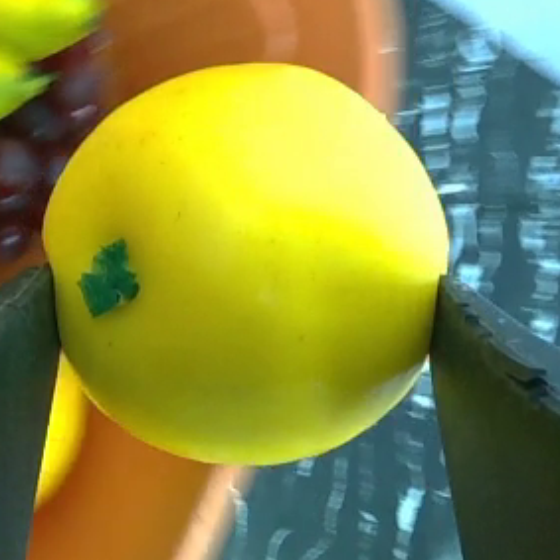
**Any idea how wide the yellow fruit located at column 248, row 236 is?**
Approximately 7.0cm.

